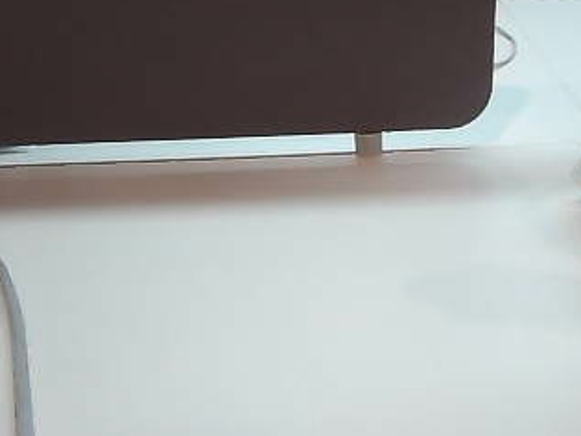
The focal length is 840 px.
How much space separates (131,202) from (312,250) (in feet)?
0.58

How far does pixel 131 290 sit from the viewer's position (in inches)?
20.47

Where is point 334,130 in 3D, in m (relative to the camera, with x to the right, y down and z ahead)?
(0.036, -0.071, 0.687)

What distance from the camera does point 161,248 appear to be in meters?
0.57

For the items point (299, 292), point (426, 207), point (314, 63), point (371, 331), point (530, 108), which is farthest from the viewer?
point (530, 108)

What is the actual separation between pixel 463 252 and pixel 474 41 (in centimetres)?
19.5

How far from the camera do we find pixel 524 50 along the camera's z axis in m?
1.00

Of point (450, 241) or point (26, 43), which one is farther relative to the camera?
point (26, 43)

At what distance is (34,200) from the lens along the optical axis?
0.68 m

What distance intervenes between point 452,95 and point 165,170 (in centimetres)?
24.6

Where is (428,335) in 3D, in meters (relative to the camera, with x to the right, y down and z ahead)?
(0.074, 0.062, 0.440)

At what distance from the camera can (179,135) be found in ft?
2.30

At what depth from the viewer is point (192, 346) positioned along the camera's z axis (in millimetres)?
453

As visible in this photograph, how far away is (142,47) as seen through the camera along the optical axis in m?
0.66

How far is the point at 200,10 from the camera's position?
2.116 ft

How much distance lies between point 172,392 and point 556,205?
1.020ft

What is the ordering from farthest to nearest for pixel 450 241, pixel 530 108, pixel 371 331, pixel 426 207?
pixel 530 108 → pixel 426 207 → pixel 450 241 → pixel 371 331

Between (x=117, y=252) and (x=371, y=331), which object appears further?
(x=117, y=252)

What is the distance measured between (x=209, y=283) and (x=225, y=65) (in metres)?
0.21

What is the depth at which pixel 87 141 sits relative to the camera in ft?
2.33

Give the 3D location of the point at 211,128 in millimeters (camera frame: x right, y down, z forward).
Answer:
(-64, -72, 695)

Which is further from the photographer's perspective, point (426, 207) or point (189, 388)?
point (426, 207)

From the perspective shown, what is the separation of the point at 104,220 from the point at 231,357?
228 millimetres
